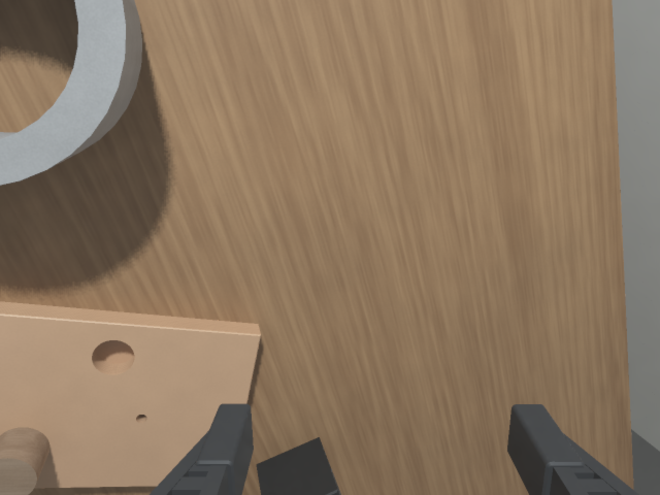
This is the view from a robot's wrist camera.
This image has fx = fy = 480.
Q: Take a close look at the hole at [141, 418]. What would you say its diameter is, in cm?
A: 0.5 centimetres
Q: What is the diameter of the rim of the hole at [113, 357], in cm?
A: 1.8 centimetres
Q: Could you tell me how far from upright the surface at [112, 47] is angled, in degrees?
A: 90 deg
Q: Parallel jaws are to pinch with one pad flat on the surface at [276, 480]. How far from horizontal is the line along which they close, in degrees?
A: 0 deg
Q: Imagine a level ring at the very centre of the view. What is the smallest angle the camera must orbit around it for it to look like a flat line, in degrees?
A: 67 deg
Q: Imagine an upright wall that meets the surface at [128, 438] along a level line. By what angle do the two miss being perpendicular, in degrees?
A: 0 deg
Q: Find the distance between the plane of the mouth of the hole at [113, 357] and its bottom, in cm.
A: 1.0 centimetres
